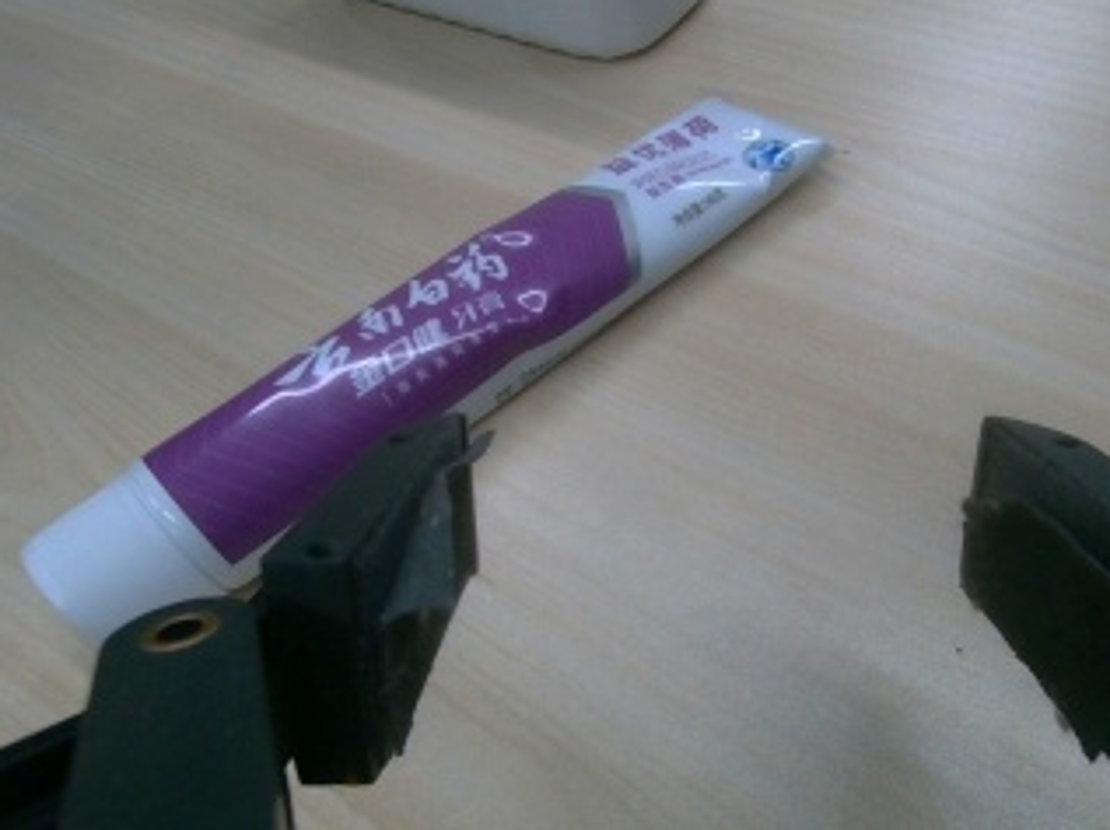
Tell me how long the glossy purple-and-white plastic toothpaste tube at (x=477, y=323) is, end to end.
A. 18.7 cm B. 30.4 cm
A
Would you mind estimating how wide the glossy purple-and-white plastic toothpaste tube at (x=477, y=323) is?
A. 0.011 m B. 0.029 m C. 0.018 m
B
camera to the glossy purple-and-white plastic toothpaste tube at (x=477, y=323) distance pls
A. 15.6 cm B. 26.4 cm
A
